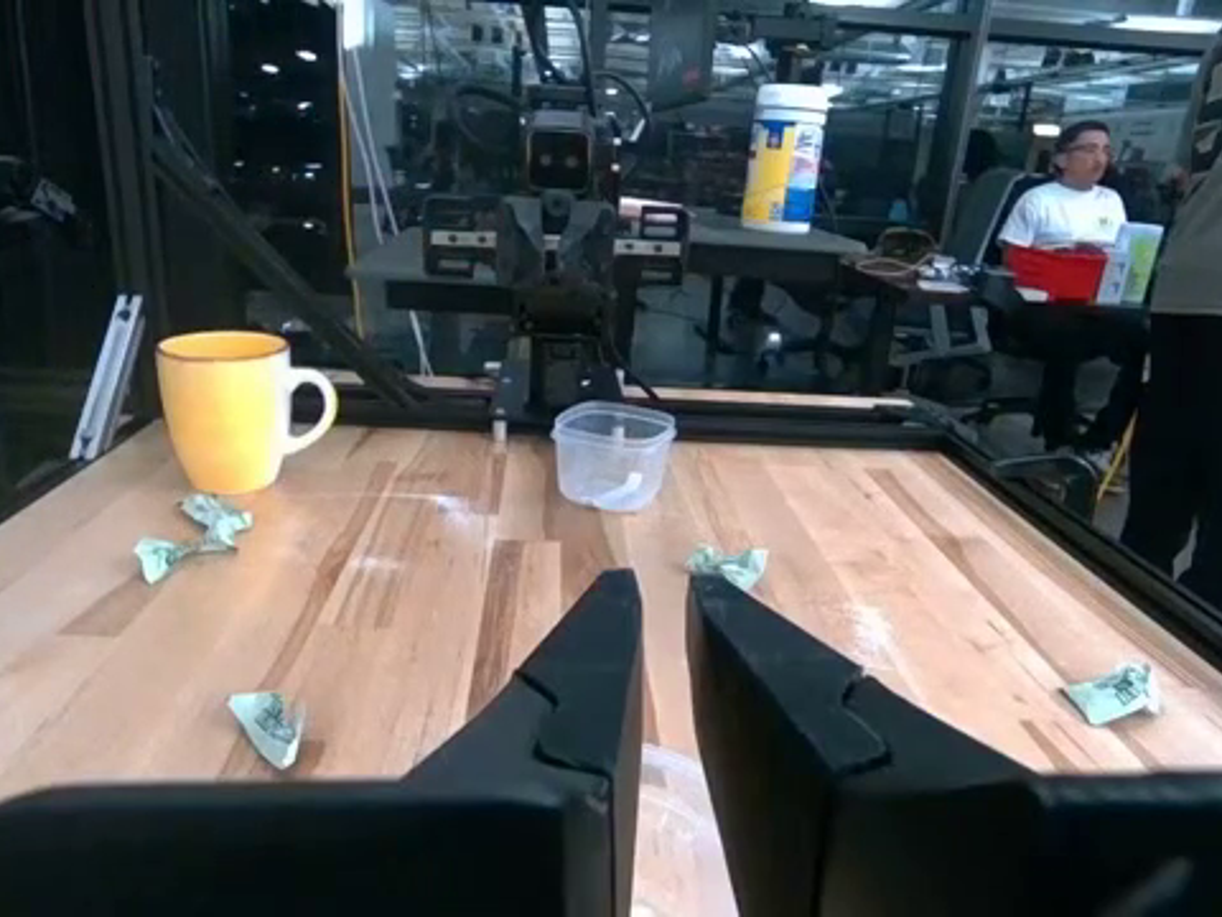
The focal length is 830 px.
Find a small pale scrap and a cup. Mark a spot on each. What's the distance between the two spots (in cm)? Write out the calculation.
Small pale scrap: pixel (271, 722), depth ≈ 36.4 cm
Cup: pixel (227, 373), depth ≈ 54.5 cm
Gap in the image plane ≈ 19.9 cm
Depth gap = 54.5 - 36.4 = 18.1 cm
Distance = sqrt(gap in the image plane^2 + depth gap^2) = sqrt(19.9^2 + 18.1^2) = 26.9 cm
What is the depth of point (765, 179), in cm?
128.8
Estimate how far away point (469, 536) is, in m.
0.558
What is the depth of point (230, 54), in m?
3.180
